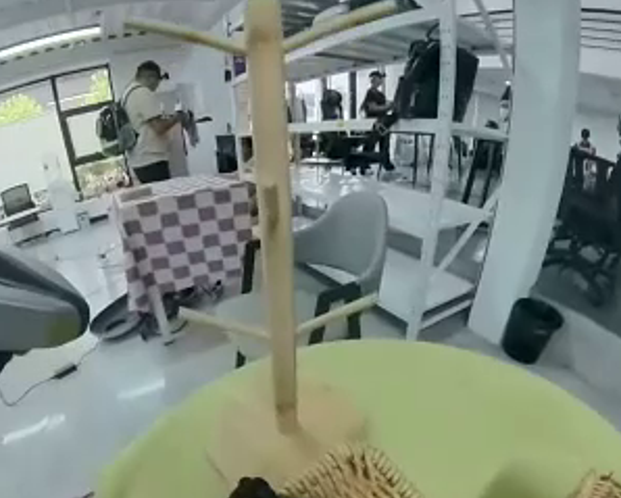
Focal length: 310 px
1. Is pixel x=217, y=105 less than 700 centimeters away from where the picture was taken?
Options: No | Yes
Yes
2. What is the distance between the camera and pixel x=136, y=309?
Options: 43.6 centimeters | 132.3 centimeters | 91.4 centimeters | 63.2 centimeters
132.3 centimeters
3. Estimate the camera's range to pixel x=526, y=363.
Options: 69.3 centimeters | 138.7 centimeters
138.7 centimeters
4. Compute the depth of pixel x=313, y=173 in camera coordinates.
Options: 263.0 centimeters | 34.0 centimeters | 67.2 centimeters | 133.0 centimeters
263.0 centimeters
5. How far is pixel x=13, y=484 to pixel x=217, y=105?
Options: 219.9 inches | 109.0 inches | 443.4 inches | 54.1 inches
219.9 inches
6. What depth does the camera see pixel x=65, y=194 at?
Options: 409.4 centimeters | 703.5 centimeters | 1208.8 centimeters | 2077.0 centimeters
409.4 centimeters
